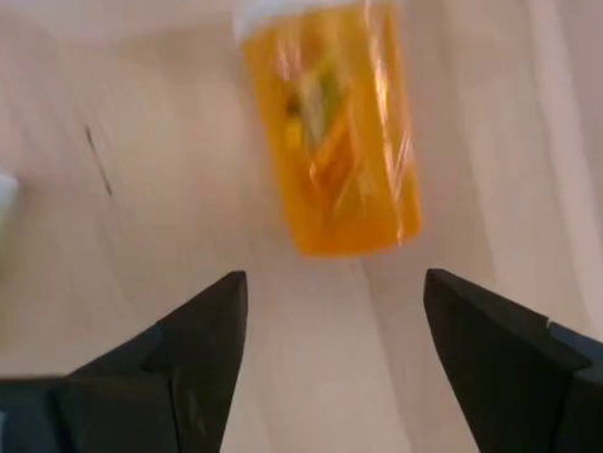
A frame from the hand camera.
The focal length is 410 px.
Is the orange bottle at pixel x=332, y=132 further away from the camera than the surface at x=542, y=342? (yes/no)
Yes
